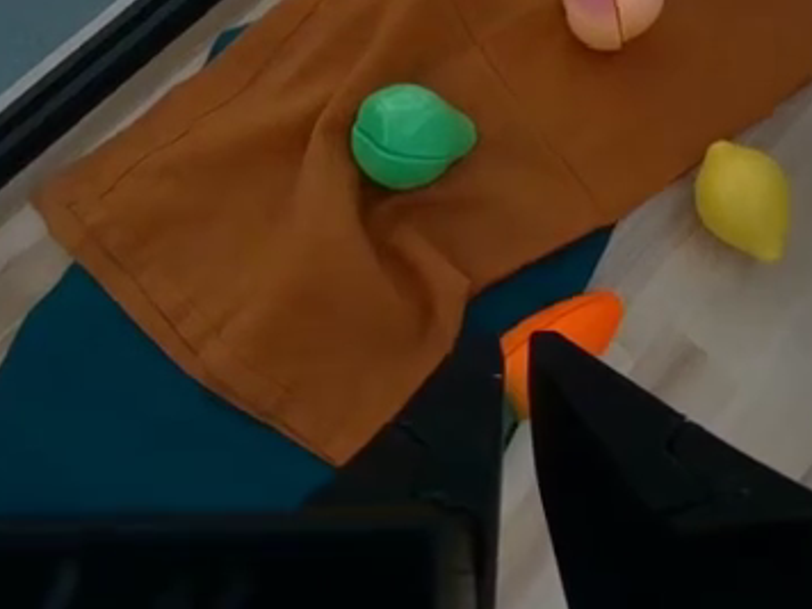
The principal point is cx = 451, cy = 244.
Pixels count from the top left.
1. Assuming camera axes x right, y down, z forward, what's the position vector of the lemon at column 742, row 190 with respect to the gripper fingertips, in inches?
[5.1, -1.8, 9.5]
